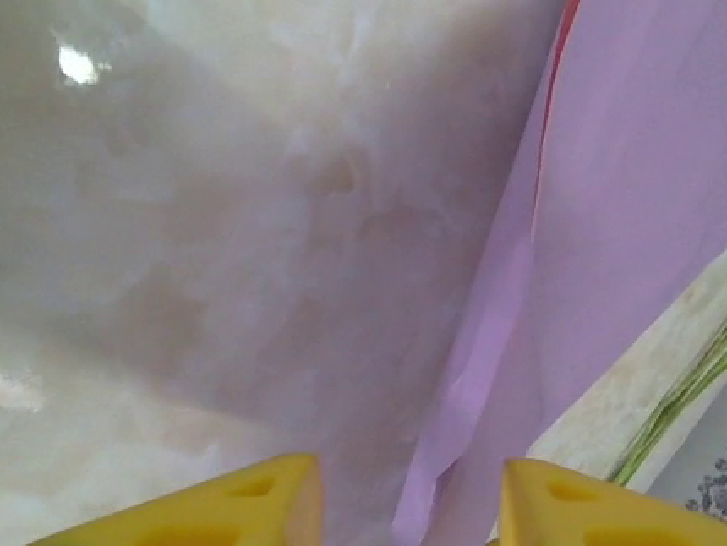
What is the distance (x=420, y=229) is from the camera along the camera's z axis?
198mm

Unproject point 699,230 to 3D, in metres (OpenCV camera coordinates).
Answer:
(0.197, -0.025, 0.377)

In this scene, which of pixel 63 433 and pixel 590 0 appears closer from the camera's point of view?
pixel 63 433

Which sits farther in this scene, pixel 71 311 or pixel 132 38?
pixel 71 311

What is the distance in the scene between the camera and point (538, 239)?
24.8 cm

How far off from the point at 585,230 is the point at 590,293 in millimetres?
52

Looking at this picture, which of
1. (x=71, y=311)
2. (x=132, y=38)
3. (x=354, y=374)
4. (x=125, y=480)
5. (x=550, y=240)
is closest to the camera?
(x=132, y=38)

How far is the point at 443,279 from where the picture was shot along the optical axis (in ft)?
0.728

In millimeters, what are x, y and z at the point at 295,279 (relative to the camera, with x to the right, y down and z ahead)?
(-17, 2, 175)

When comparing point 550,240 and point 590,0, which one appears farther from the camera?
point 550,240

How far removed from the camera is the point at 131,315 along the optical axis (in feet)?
0.481

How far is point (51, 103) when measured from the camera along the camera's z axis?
4.44 inches

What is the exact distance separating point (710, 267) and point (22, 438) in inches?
17.09

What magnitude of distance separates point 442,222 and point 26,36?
0.418 ft

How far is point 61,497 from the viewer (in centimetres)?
16.2

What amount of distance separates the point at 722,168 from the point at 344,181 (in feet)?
0.896

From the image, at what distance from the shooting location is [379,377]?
0.749 ft

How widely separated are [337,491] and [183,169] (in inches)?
6.14

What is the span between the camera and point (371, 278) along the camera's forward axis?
0.196 metres

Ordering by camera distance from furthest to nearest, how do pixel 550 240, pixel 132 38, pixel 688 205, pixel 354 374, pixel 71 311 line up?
pixel 688 205 > pixel 550 240 > pixel 354 374 > pixel 71 311 > pixel 132 38

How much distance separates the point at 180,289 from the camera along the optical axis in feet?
0.499

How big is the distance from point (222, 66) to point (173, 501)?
0.083m

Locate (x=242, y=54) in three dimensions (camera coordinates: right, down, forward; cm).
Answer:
(-2.4, -4.3, 13.0)
